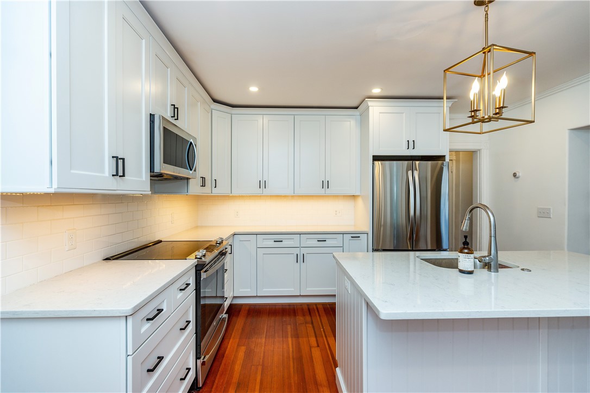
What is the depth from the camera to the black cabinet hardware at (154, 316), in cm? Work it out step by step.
Opposite edges: (147, 321), (162, 308)
Real size across the view ~ 9.3 cm
Size in pixels = sqrt((162 - 147)**2 + (321 - 308)**2) = 20 px
Focal length ~ 260 px
Depth = focal length * real size / size in pixels = 260 * 9.3 / 20 = 120.9 cm
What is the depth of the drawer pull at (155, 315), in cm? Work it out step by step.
Opposite edges: (147, 321), (162, 308)
Real size across the view ~ 9.3 cm
Size in pixels = sqrt((162 - 147)**2 + (321 - 308)**2) = 20 px
Depth = focal length * real size / size in pixels = 260 * 9.3 / 20 = 120.9 cm
